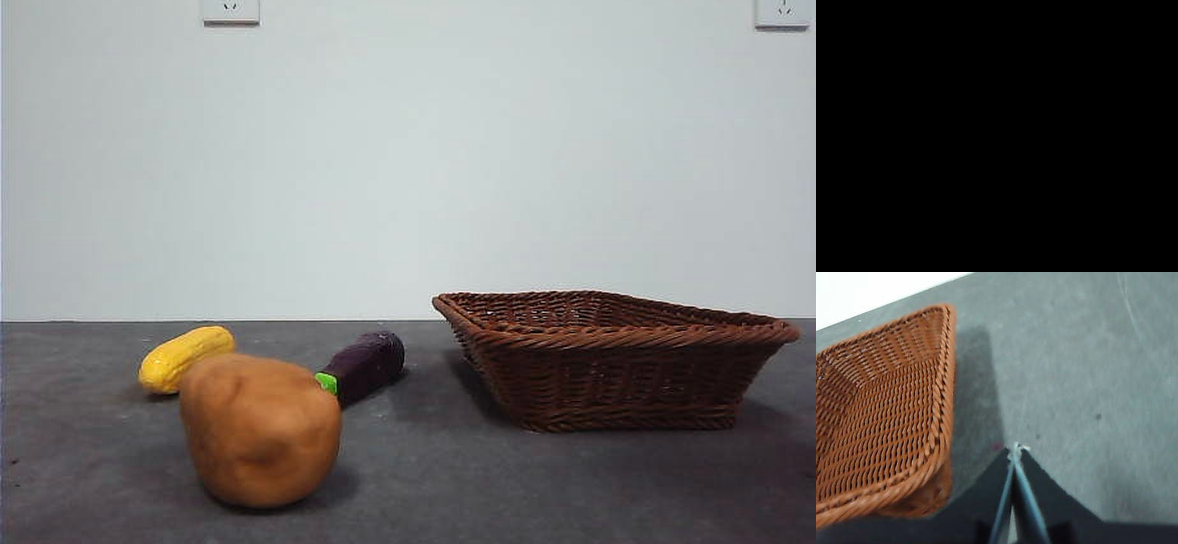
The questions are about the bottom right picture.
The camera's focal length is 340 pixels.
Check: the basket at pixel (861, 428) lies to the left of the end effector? Yes
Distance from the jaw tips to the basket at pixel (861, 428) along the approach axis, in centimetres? 20.0 cm more.
